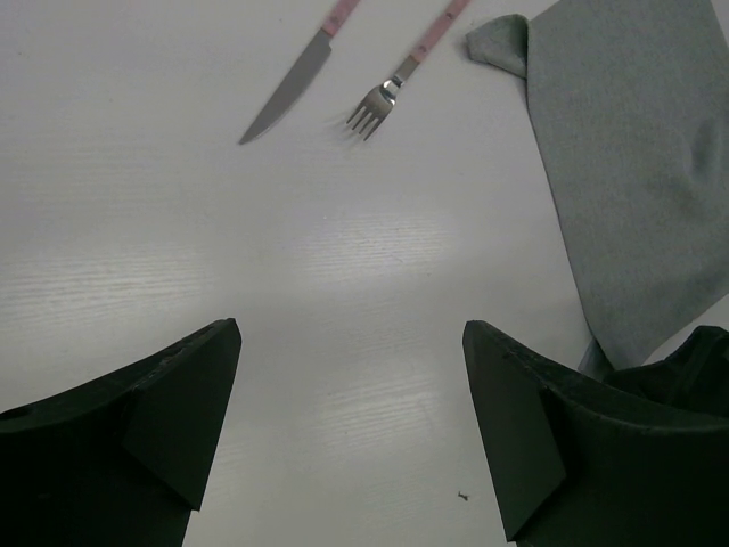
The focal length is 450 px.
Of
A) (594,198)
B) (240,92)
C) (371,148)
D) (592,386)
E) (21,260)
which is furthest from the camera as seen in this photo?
(594,198)

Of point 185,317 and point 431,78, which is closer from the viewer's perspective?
point 185,317

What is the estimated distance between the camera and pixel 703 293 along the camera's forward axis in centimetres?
50.9

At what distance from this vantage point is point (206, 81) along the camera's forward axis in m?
0.337

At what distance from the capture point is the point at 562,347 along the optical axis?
0.438m

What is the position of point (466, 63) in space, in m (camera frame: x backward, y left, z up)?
(-0.416, -0.093, 0.203)

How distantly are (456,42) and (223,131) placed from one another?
0.233 m

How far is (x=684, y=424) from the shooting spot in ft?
0.195

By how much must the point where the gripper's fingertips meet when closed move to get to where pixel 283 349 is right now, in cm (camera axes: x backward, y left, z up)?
(-19.7, 6.0, -3.8)

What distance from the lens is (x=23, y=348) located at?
0.953 ft

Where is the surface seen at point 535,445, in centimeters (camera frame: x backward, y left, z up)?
(-9.1, -3.4, -3.4)

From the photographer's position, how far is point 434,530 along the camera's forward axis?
38.3 cm

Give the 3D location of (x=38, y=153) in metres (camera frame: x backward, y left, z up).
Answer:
(-0.299, 0.223, 0.086)

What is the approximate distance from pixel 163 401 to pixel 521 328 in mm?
378

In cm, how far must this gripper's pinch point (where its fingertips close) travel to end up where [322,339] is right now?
21.3

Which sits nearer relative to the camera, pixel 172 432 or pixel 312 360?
pixel 172 432

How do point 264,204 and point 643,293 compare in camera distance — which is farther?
point 643,293

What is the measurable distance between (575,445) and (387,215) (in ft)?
1.051

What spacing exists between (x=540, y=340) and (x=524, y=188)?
148 millimetres

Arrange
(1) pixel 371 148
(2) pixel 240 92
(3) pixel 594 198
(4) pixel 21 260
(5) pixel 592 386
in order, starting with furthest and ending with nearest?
1. (3) pixel 594 198
2. (1) pixel 371 148
3. (2) pixel 240 92
4. (4) pixel 21 260
5. (5) pixel 592 386

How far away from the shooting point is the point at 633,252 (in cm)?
47.6

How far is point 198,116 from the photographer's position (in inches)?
13.15

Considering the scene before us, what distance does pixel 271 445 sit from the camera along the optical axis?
0.340m

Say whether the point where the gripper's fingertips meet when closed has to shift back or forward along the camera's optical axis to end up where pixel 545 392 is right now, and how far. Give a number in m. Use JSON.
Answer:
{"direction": "back", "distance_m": 0.064}

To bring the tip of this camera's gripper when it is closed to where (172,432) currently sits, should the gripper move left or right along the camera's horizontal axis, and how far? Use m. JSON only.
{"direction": "left", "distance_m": 0.039}

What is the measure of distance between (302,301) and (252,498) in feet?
0.503

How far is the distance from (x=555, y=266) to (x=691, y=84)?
302 mm
